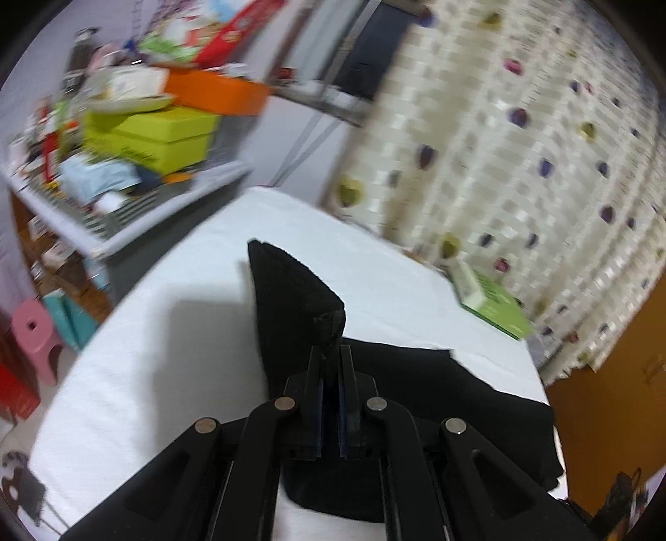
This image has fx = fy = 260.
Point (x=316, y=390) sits 8 centimeters from the camera.
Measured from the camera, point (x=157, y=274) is 23 centimeters away.
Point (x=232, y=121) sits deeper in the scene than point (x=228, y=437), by 37 centimeters.
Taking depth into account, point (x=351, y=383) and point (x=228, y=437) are 5 centimeters apart.
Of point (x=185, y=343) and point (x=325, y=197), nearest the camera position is point (x=185, y=343).
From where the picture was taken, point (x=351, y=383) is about 9 centimeters away.
